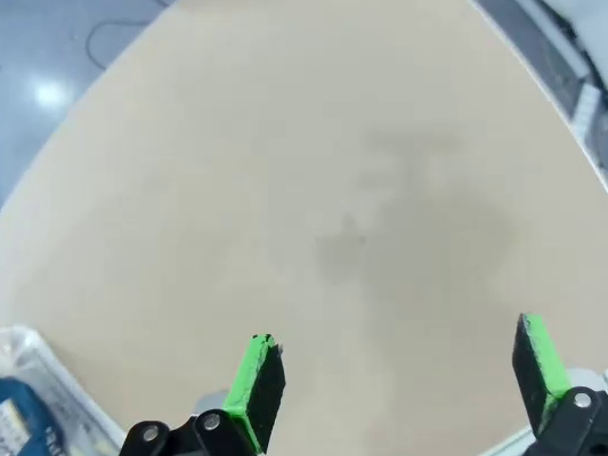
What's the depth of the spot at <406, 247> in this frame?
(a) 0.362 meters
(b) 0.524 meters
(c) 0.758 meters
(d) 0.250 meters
a
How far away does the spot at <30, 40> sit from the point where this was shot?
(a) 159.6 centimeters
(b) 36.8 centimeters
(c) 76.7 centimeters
a
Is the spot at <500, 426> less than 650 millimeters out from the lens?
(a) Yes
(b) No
a
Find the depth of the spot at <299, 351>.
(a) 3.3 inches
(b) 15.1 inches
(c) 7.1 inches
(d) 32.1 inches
b
